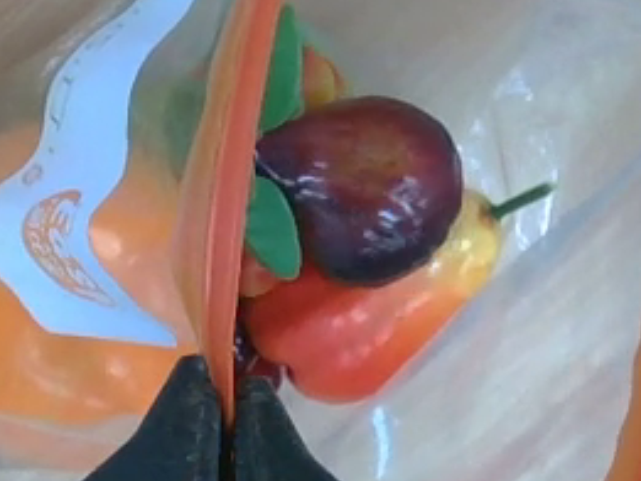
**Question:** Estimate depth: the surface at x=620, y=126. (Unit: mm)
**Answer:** 418 millimeters

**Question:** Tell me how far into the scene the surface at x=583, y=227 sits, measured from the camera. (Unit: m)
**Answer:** 0.422 meters

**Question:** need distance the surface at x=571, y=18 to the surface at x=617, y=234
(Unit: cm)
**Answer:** 9.4 centimeters

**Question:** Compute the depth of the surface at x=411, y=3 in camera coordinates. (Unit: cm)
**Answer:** 39.7 centimeters

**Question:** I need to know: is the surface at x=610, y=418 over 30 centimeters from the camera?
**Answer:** yes

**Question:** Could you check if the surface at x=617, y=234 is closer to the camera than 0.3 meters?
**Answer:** no

